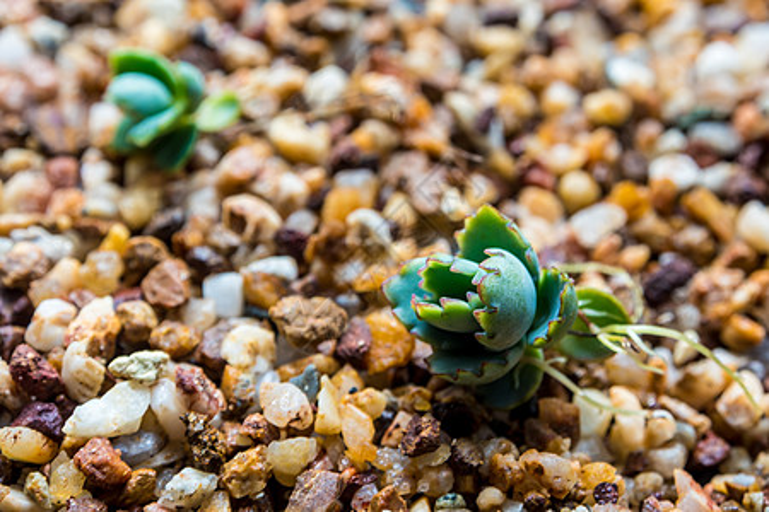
1. What is the distance between the camera and the white pebble at (110, 412) in m?
0.124
2. For the green succulent rosette at (486, 309), is its width over 0.04 metres? Answer yes or no.
No.
3. I'd like the distance from the camera to the brown pebble at (308, 320). (Unit: m)
0.135
4. Give the depth of the thin green stem at (691, 343) relative to the camera. (Unit: m)
0.133
